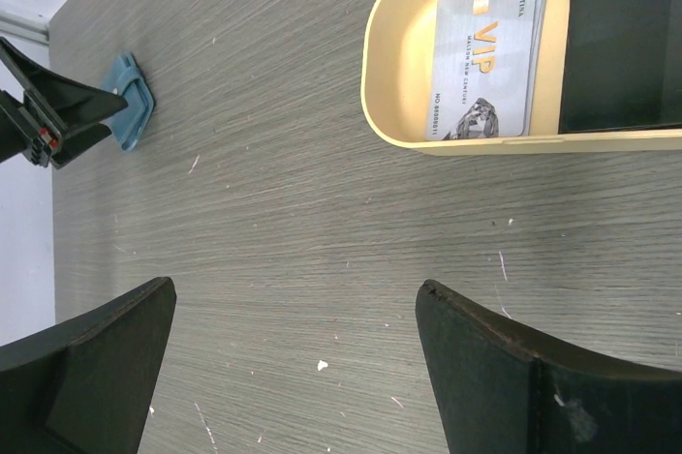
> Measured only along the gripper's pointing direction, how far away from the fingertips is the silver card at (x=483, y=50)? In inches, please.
roughly 6 in
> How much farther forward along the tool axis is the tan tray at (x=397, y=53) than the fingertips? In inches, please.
roughly 7 in
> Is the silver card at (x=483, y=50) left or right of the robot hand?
right
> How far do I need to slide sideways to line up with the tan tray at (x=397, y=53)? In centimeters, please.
6 cm to the right
